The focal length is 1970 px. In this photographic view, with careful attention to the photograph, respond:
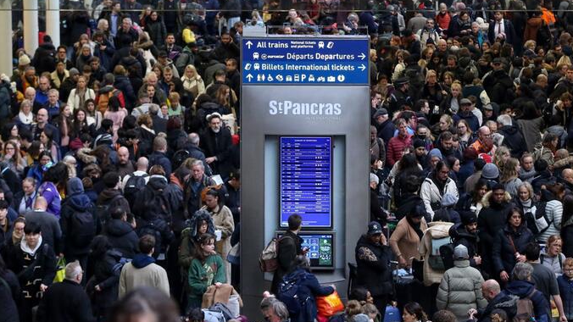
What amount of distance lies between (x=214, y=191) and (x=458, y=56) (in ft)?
36.5

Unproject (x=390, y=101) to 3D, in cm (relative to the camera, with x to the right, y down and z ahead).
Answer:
(135, -78, 2560)

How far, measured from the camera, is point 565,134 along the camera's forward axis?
78.5 ft

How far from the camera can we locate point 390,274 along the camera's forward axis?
1723cm

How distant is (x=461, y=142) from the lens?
22859 mm

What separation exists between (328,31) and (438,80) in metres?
1.76

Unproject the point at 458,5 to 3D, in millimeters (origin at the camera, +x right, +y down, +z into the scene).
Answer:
(2753, -2495, 31519)

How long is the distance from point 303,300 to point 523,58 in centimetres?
1421

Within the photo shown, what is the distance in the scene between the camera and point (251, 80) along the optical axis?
18.4 m

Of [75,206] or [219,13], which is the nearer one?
[75,206]

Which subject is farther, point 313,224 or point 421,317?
point 313,224

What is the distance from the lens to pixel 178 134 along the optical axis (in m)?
22.4

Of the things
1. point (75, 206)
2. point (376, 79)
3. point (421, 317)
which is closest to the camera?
point (421, 317)

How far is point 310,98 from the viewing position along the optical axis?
18.2m

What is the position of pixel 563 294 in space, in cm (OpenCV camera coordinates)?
(233, 112, 1652)

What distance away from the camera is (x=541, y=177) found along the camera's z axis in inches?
790

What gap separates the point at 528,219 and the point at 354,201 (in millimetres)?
1644

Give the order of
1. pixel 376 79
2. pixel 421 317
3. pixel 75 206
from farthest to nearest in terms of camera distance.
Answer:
1. pixel 376 79
2. pixel 75 206
3. pixel 421 317

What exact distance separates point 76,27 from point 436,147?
1092 cm

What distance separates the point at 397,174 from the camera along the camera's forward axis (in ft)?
68.1

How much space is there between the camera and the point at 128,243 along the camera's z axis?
17360mm

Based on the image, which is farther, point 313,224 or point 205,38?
point 205,38

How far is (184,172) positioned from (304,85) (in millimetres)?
2105
